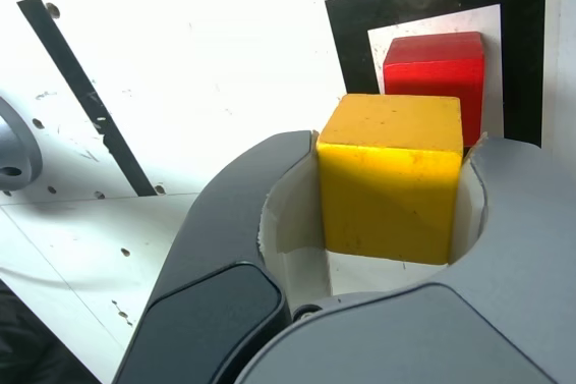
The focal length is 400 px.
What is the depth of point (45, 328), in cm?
64.0
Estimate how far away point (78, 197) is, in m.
0.339
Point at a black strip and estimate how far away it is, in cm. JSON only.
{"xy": [33, 7], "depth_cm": 24.2}
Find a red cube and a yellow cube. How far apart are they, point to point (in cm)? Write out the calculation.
Red cube: at (442, 65), depth ≈ 15.8 cm
Yellow cube: at (390, 150), depth ≈ 10.3 cm
Gap across the image ≈ 4.8 cm
Depth gap = 15.8 − 10.3 = 5.5 cm
Distance = √(gap across the image² + depth gap²) = √(4.8² + 5.5²) = 7.3 cm
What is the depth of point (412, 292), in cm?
6.2
